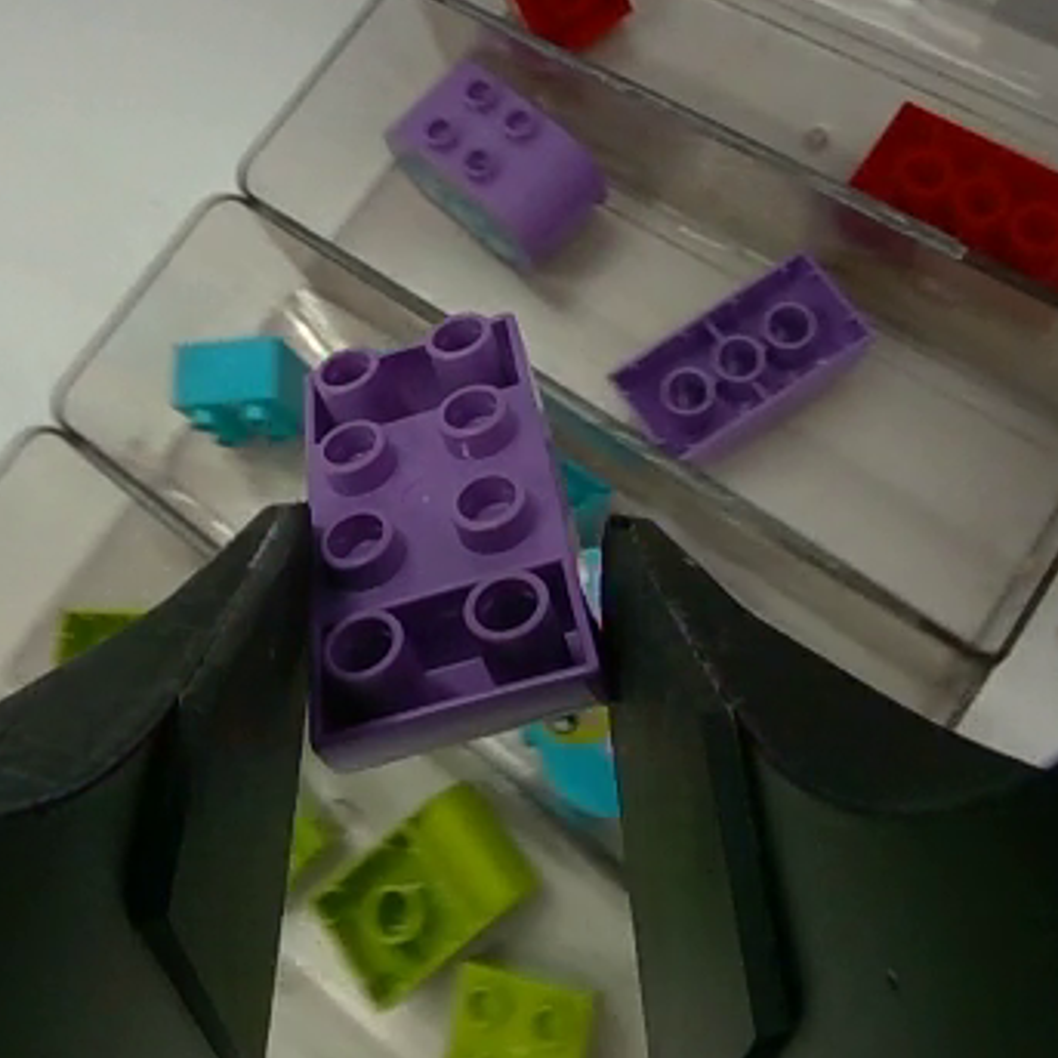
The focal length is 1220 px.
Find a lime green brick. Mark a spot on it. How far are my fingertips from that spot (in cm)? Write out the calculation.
Where the fingertips would meet: at (458, 538), depth ~ 14.9 cm
Lime green brick: at (417, 899), depth ~ 29.4 cm
Forward = object depth - fingertip depth = 29.4 - 14.9 = 14.5 cm
Right of the fingertips ~ -1.0 cm
Down from the fingertips ~ 10.8 cm
Distance = sqrt(forward**2 + right**2 + down**2) = sqrt(14.5**2 + (-1.0)**2 + 10.8**2) = 18.1 cm
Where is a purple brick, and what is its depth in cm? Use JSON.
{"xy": [451, 621], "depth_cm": 13.5}
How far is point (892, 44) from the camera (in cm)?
36.5
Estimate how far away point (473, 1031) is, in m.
0.281
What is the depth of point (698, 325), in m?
0.326
